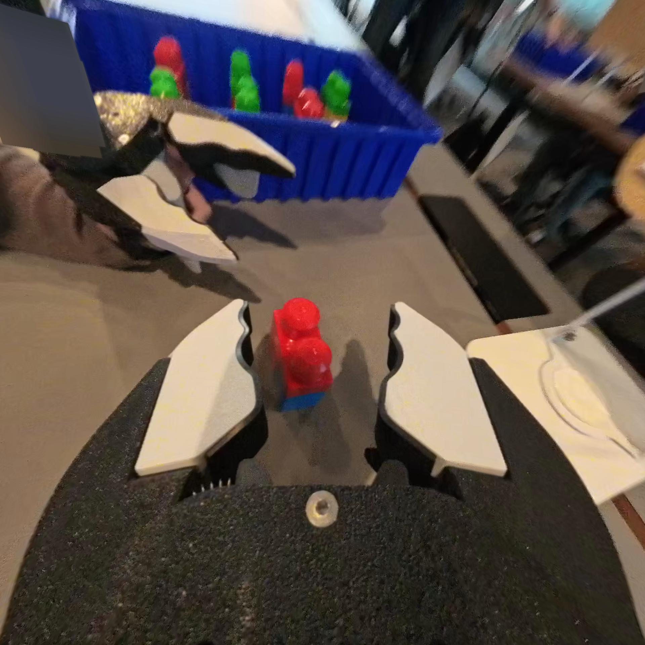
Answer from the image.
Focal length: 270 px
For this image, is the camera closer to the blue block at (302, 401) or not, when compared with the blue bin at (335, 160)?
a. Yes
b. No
a
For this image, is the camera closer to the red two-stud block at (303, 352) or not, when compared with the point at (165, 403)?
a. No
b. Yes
a
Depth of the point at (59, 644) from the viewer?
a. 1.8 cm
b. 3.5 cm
b
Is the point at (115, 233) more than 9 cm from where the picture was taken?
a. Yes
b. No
a
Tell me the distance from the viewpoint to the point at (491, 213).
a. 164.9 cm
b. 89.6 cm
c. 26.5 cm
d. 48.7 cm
d
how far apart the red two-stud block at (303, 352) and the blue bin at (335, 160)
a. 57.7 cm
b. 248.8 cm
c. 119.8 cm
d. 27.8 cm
d
